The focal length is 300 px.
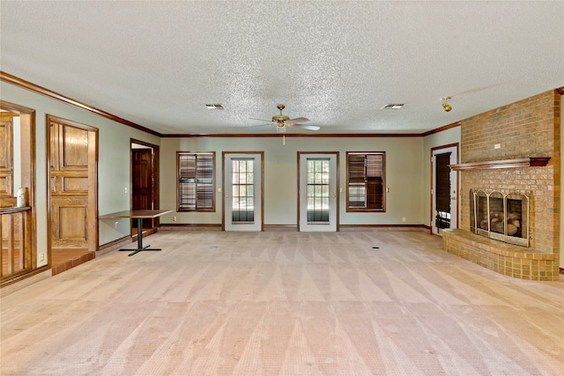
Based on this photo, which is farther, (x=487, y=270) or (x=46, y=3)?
(x=487, y=270)

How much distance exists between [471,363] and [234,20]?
120 inches

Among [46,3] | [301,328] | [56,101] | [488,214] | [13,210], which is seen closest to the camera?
[46,3]

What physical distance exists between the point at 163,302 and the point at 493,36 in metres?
3.99

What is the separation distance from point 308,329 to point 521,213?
3864mm

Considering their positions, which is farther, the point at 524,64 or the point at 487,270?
the point at 487,270

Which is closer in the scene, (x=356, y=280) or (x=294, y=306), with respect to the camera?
(x=294, y=306)

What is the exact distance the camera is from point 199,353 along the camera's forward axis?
228 cm

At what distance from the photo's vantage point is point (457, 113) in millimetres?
5277

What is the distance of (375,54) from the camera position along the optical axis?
279 centimetres

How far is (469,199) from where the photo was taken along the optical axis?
5.60m

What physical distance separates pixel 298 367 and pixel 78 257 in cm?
420

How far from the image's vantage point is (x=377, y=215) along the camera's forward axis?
7750mm

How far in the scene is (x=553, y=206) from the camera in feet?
12.9

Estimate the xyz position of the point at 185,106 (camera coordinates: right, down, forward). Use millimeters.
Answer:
(-1563, -1328, 4809)

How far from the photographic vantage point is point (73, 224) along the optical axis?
560 cm

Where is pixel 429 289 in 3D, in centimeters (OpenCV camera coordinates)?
(179, 123, 360)

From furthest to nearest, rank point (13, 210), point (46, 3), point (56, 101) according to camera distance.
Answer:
point (56, 101)
point (13, 210)
point (46, 3)

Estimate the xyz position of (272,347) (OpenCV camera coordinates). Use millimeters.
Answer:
(-74, 1271, 2365)

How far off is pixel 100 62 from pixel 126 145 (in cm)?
347

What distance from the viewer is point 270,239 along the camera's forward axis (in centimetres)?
664

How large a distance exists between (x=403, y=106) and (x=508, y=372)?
3.83 meters

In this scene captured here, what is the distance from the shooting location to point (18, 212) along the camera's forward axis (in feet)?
12.1
